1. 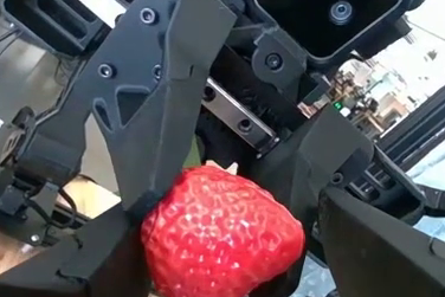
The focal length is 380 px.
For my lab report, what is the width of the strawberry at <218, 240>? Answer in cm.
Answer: 3.2
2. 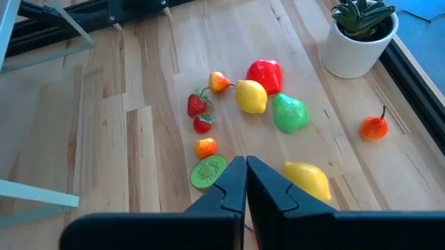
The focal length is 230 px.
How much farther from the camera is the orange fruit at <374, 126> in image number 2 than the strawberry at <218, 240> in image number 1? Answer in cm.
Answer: 19.8
